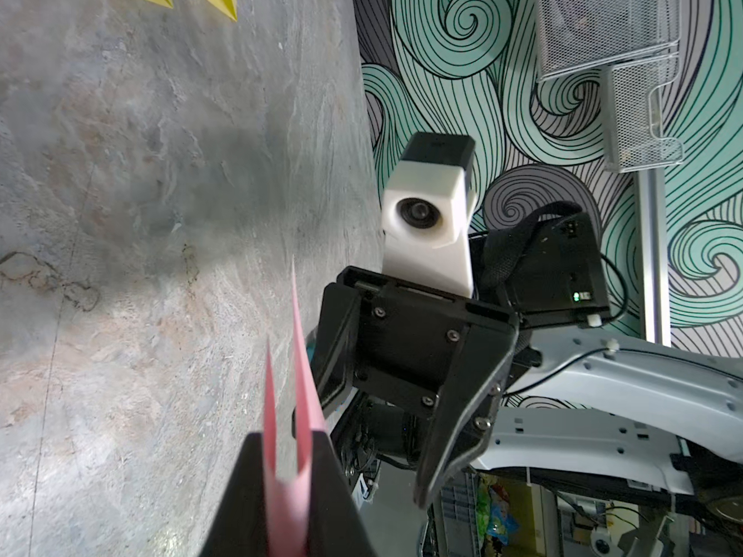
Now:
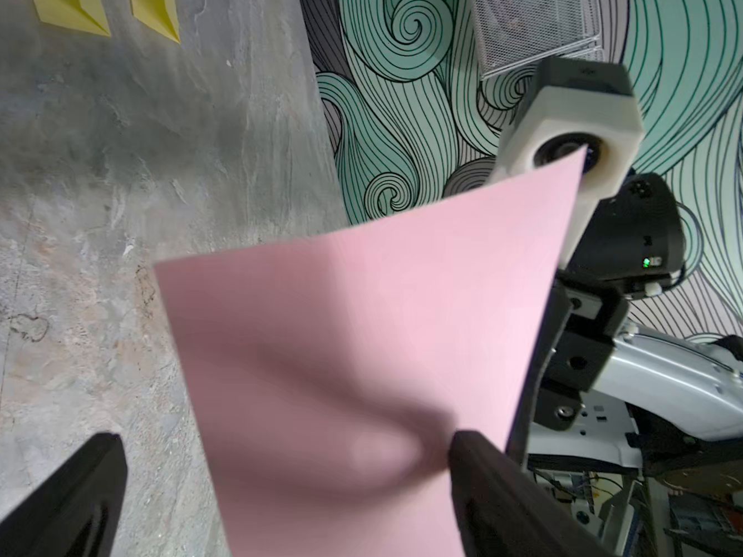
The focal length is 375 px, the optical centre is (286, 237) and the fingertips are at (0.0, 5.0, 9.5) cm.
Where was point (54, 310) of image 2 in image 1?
[105, 281]
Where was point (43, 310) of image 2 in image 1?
[95, 280]
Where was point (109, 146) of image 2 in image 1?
[164, 120]
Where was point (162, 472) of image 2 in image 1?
[195, 454]
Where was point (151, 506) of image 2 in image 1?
[182, 487]
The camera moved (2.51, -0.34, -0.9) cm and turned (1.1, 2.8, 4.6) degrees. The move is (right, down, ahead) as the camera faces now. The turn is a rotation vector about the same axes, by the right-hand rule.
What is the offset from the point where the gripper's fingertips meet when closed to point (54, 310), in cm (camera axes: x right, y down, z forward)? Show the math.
In image 1: (105, 281)
Lens distortion: small
Corrected for the turn = (105, 281) rotated by (-1.1, -2.8, -4.6) degrees = (86, 305)
Parallax in x = 86 - 54 = 32 px
Pixels from centre = 86 - 286 = -200 px
Depth = (focal length × move right - pixels from centre × move ahead) / parallax = (375 × 2.51 - (-200) × (-0.9)) / 32 = (941.25 - 180) / 32 = 761.25 / 32 = 23.8 cm
Right of the camera ≈ -14.8 cm
Down from the camera ≈ 4.3 cm
Offset = (right, down, depth) - fingertips = (-14.8, 4.3, 23.8) - (0.0, 5.0, 9.5) = (-14.8, -0.7, 14.3) cm
Would the fingertips close on that exact spot? no
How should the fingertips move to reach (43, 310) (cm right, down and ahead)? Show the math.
In image 1: (95, 280)
Lens distortion: small
Corrected for the turn = (95, 280) rotated by (-1.1, -2.8, -4.6) degrees = (75, 305)
Parallax in x = 75 - 43 = 32 px
Pixels from centre = 75 - 286 = -211 px
Depth = (focal length × move right - pixels from centre × move ahead) / parallax = (375 × 2.51 - (-211) × (-0.9)) / 32 = (941.25 - 189.9) / 32 = 751.35 / 32 = 23.5 cm
Right of the camera ≈ -15.2 cm
Down from the camera ≈ 4.3 cm
Offset = (right, down, depth) - fingertips = (-15.2, 4.3, 23.5) - (0.0, 5.0, 9.5) = (-15.2, -0.7, 14.0) cm
Would the fingertips close on that exact spot? no
